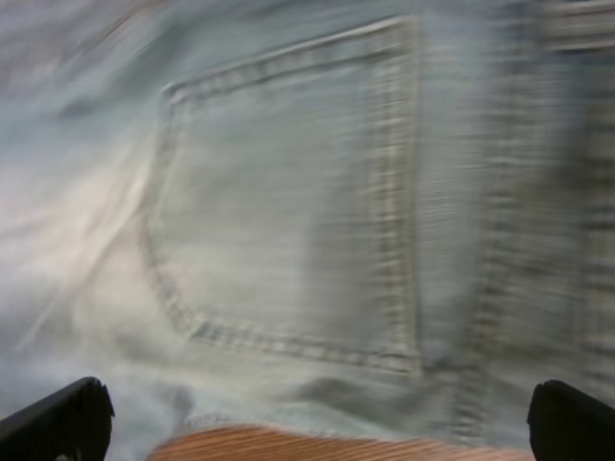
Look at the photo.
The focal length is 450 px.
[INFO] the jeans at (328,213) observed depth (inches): 8
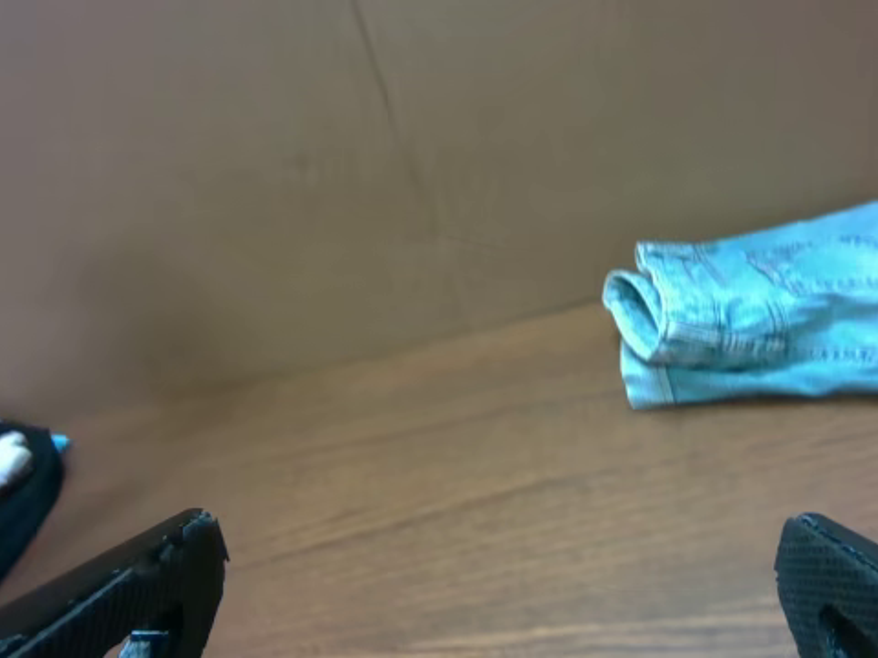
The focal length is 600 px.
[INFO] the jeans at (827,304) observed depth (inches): 17
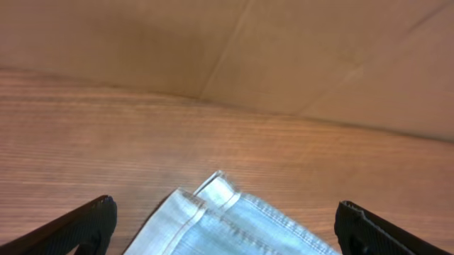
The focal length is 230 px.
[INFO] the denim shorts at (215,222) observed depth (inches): 9
